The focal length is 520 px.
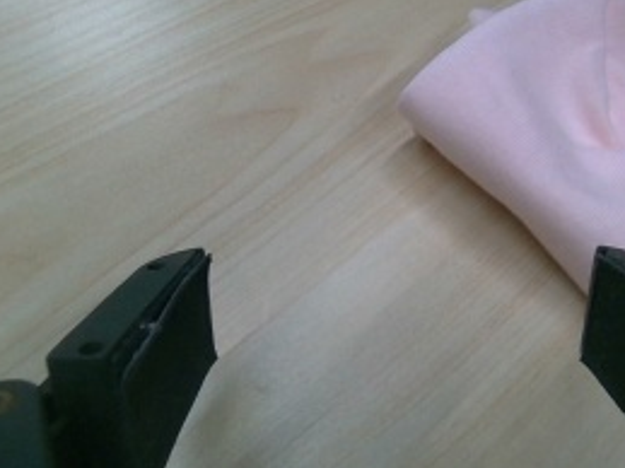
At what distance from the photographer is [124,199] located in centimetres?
14.4

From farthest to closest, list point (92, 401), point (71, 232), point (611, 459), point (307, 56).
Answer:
1. point (307, 56)
2. point (71, 232)
3. point (611, 459)
4. point (92, 401)

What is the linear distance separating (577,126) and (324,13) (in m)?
0.095

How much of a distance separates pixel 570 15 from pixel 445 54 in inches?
1.57

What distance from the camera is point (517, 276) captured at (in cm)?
13.6

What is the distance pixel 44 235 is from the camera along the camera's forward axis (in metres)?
0.138

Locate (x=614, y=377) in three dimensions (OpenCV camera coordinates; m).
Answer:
(0.048, 0.023, 0.080)

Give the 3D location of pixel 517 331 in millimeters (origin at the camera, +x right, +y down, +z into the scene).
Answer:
(52, 25, 128)

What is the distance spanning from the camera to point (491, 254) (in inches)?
5.47

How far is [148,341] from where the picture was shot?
7.1 centimetres

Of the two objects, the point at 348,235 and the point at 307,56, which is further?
the point at 307,56

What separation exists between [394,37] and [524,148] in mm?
73

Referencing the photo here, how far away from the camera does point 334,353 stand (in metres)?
0.125

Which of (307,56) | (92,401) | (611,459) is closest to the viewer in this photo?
(92,401)

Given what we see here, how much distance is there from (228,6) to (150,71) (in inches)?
1.54

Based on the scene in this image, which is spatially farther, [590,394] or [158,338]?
[590,394]

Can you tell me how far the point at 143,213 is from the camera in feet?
0.466

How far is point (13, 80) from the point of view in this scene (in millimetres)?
163

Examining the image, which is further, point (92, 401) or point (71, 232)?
point (71, 232)

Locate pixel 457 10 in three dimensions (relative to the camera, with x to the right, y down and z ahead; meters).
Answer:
(0.053, -0.081, 0.188)

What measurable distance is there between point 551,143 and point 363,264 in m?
0.058

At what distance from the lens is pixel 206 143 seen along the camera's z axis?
0.154 metres

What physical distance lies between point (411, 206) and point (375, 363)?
0.046 metres
